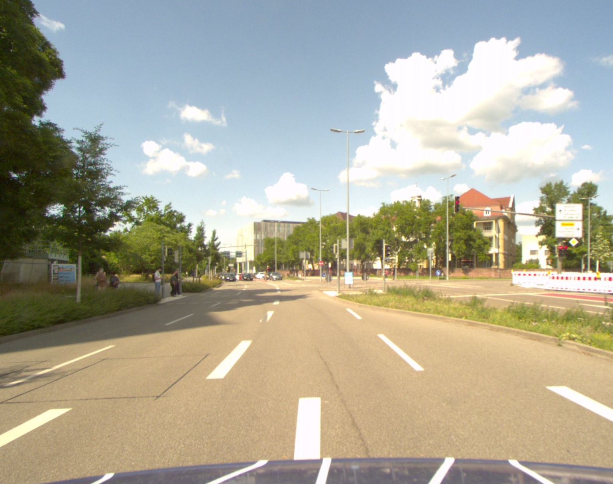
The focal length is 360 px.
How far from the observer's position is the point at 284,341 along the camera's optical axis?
28.4ft

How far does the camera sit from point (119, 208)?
47.4ft

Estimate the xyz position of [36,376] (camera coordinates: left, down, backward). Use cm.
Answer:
(465, 234, -638)

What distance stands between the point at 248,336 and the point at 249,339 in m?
0.40

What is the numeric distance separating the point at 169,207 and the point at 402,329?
222 feet

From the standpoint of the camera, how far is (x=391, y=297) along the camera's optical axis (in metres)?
18.3

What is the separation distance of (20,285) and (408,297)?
25.4 meters

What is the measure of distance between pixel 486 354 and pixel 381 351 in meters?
1.95

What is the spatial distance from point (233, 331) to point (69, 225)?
7.19 m

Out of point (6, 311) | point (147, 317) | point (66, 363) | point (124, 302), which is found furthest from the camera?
point (124, 302)

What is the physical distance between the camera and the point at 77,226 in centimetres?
1342

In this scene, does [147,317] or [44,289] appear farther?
[44,289]

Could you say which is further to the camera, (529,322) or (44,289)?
(44,289)

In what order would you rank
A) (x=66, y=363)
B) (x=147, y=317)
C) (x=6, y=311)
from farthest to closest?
(x=147, y=317) > (x=6, y=311) > (x=66, y=363)

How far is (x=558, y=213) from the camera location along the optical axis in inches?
967

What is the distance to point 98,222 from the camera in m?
13.7

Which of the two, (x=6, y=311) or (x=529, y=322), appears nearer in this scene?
(x=529, y=322)

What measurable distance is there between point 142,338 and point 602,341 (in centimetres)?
1061

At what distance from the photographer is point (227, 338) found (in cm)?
942

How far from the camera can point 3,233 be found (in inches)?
707

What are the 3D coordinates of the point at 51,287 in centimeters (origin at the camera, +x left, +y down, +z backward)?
(1550, 289, -2309)

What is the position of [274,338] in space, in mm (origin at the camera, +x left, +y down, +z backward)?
(765, 2449, -9044)

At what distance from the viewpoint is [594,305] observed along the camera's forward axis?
14157 mm
